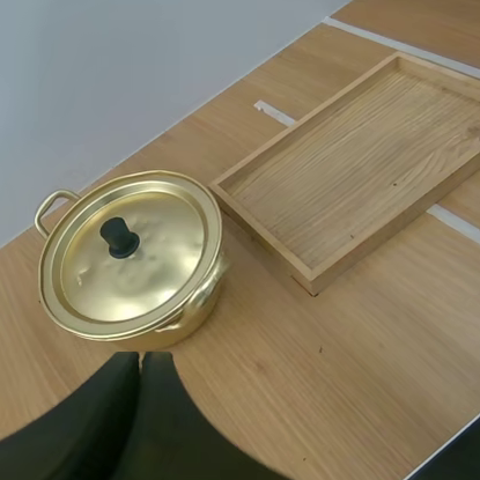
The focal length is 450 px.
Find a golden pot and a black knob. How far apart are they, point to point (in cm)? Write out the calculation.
Golden pot: pixel (131, 259), depth ≈ 36.8 cm
Black knob: pixel (119, 235), depth ≈ 35.7 cm
Difference across the image ≈ 2.1 cm
Depth difference = 36.8 − 35.7 = 1.1 cm
Distance = √(difference across the image² + depth difference²) = √(2.1² + 1.1²) = 2.4 cm
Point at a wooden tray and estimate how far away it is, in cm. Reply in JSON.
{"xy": [318, 264], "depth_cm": 38.8}
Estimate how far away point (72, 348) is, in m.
0.43
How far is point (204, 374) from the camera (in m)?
0.38
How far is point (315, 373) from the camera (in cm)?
34.6
